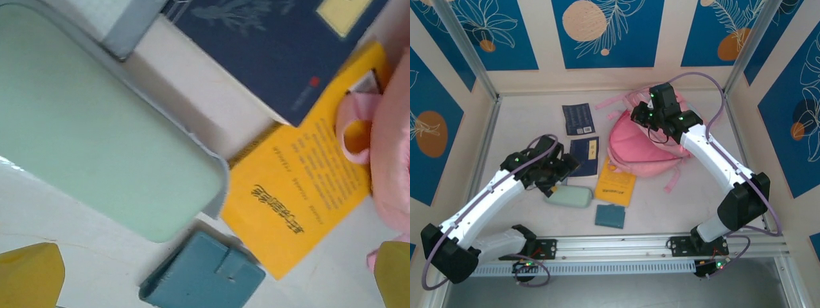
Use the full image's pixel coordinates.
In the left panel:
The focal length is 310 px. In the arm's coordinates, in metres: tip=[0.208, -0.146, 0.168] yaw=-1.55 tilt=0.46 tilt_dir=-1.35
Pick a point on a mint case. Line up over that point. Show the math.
Mint case: pixel (76, 125)
Where the gripper would land: (137, 142)
Offset right in the picture ≈ -0.031 m
Offset up in the picture ≈ 0.016 m
Picture right, in the arm's axes = (cos(yaw), sin(yaw)) = (cos(-1.55), sin(-1.55)) = (0.021, -1.000)
Picture up, in the arm's axes = (-sin(yaw), cos(yaw)) = (1.000, 0.021)
Move = offset right * picture right + offset up * picture up = -0.031 * (0.021, -1.000) + 0.016 * (1.000, 0.021) = (0.015, 0.031) m
Goal = tip + move = (0.208, -0.146) + (0.015, 0.031) = (0.223, -0.115) m
Length of the move = sqrt(0.015^2 + 0.031^2) = 0.034 m
Lined up already (within 0.02 m)? 0.034 >= 0.02, so no
